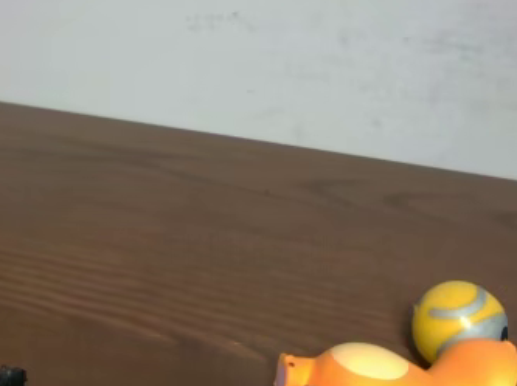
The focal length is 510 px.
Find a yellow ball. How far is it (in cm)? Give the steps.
Position in the image: (457, 310)
Opposite edges: (412, 330), (499, 302)
Size in the image = sqrt((499 - 412)^2 + (330 - 302)^2) = 91 px
True size ≈ 5.5 cm
Distance from the camera = focal length * true size / size in the image = 510 * 5.5 / 91 = 30.8 cm
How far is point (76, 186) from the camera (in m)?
0.489
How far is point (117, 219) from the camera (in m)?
0.448
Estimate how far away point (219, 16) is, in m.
0.546
